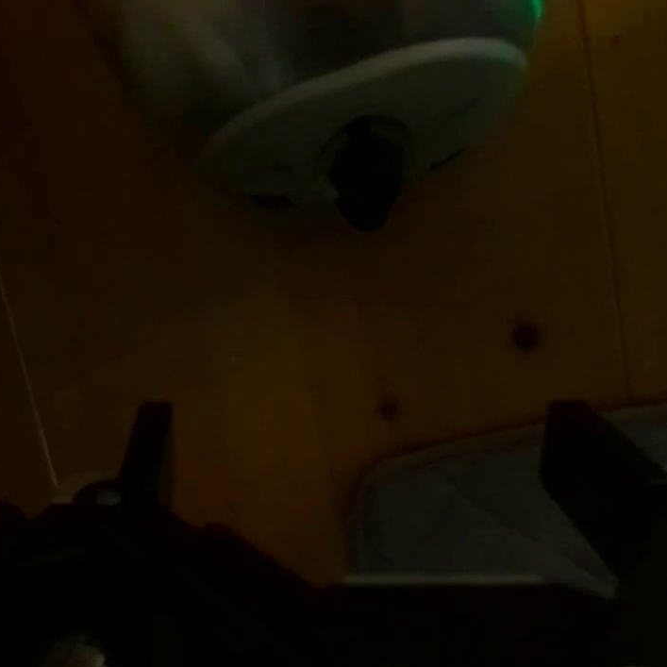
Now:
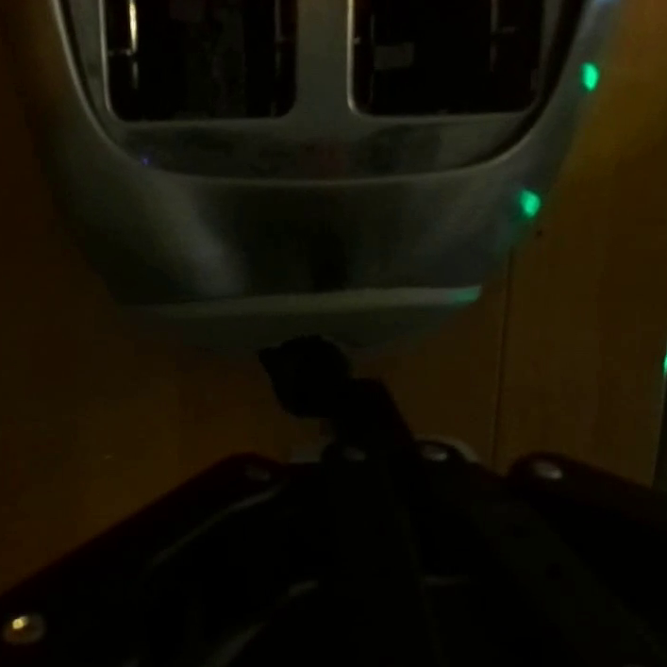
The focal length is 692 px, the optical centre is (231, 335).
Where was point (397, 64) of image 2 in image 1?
out of view
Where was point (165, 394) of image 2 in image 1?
[274, 288]
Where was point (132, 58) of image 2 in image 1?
out of view
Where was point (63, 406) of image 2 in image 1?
[186, 318]
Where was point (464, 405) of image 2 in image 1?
[575, 234]
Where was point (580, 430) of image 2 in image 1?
out of view
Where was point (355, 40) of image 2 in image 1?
out of view
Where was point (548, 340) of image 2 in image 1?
[653, 145]
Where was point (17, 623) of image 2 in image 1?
on the gripper
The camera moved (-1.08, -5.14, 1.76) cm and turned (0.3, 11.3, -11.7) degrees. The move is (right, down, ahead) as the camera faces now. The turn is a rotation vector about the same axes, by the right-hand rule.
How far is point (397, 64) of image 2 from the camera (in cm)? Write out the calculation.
In image 1: out of view, so can't triangulate
Estimated depth ≈ 14.5 cm
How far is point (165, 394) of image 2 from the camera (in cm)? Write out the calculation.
In image 1: (274, 288)
Lens distortion: small
Without the rotation = (274, 288) rotated by (-0.3, -11.3, 11.7) degrees = (146, 287)
Shift in y = 287 − 394 = -107 px
Pixels from centre = 287 − 335 = -48 px
Depth = (focal length × move down − pixels from centre × move ahead) ÷ shift = (692 × (-5.14) − (-48) × 1.76) ÷ (-107) = (-3556.88 − (-84.48)) ÷ (-107) = -3472.4 ÷ (-107) = 32.5 cm
